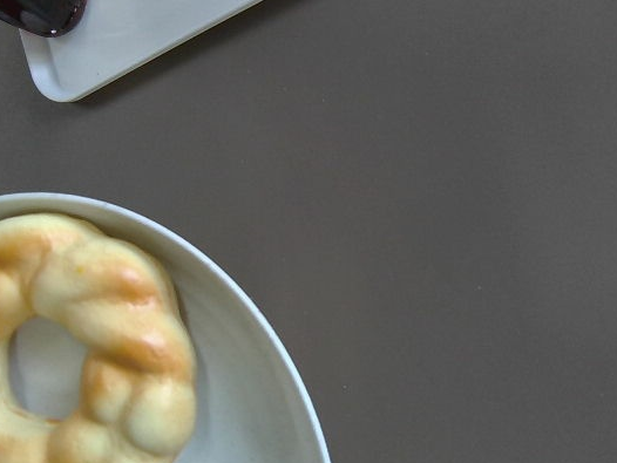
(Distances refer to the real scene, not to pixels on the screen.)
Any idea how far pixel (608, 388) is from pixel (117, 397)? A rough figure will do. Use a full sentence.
The straight-line distance between pixel (608, 388) and pixel (117, 397) is 0.27 meters.
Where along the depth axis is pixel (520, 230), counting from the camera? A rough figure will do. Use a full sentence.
Seen from the camera, pixel (520, 230) lies at a depth of 0.32 meters.
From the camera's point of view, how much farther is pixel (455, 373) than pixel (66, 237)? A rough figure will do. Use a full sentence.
Relative to pixel (66, 237), pixel (455, 373) is further back by 0.16 meters.
